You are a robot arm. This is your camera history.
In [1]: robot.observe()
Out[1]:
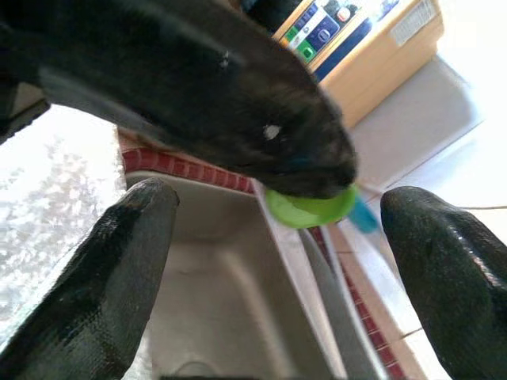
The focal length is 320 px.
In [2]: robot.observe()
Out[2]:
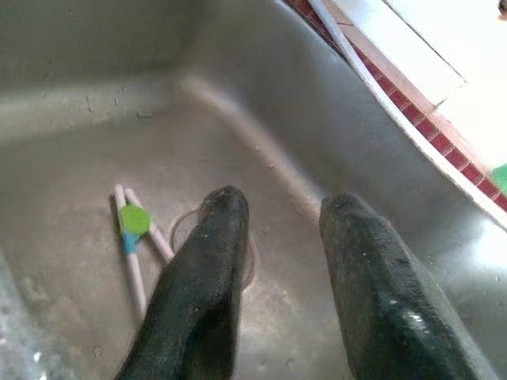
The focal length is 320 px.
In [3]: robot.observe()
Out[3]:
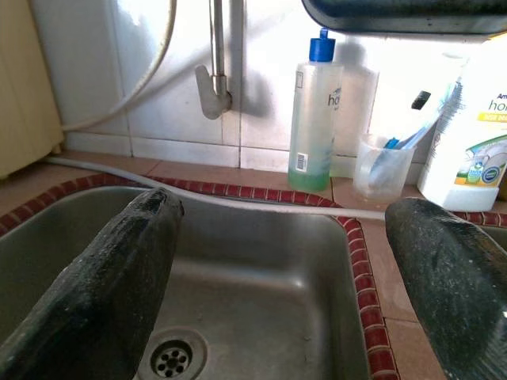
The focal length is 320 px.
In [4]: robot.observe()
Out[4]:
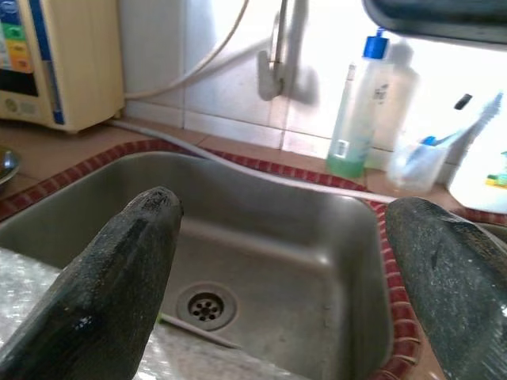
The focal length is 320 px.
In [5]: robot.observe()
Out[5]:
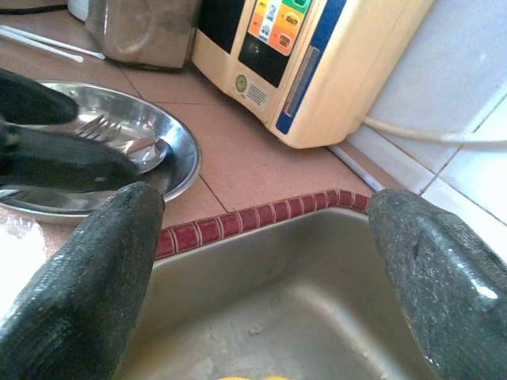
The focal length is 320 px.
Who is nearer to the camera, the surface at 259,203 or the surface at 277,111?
Looks like the surface at 259,203.

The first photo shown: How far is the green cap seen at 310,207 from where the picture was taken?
The depth is 12 cm.

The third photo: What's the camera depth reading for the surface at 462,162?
Looks like 40 cm.

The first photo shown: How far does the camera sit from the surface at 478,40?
About 47 cm.

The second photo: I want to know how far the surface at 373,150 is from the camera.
Its depth is about 32 cm.

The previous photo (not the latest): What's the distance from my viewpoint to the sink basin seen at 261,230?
The depth is 55 cm.

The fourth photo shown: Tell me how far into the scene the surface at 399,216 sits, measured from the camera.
Estimated at 9 cm.

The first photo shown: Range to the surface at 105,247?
About 6 cm.

